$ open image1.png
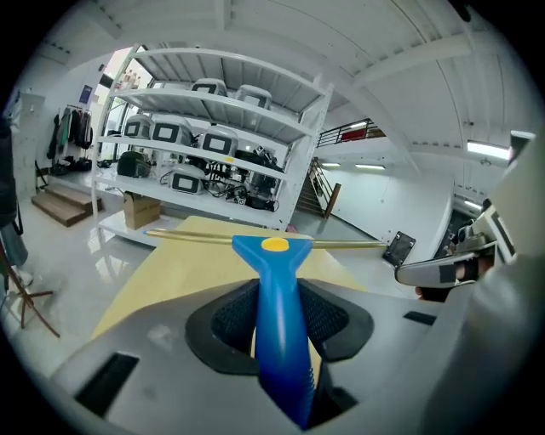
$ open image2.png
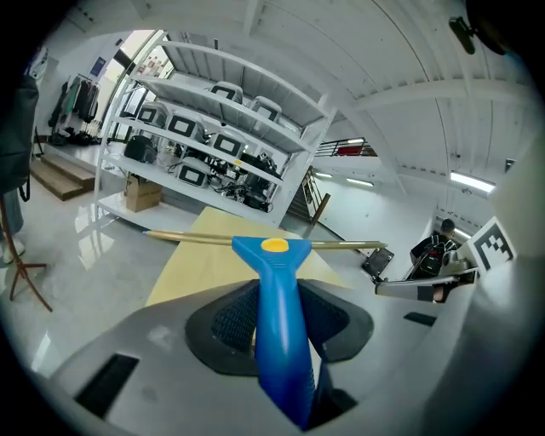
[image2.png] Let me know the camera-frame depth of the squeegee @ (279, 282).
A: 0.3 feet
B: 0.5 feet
A
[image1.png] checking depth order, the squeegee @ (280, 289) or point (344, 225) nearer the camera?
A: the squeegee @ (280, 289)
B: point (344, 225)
A
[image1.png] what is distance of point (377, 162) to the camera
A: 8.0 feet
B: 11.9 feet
B
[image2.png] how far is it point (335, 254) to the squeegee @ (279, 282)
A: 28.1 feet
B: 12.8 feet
B
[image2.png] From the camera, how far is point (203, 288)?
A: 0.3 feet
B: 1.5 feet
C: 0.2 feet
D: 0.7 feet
D
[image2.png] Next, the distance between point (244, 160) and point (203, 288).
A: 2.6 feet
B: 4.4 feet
B
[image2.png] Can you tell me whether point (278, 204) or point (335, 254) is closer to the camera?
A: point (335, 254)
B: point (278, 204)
B
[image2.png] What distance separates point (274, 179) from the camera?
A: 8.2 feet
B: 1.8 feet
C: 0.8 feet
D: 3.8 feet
D
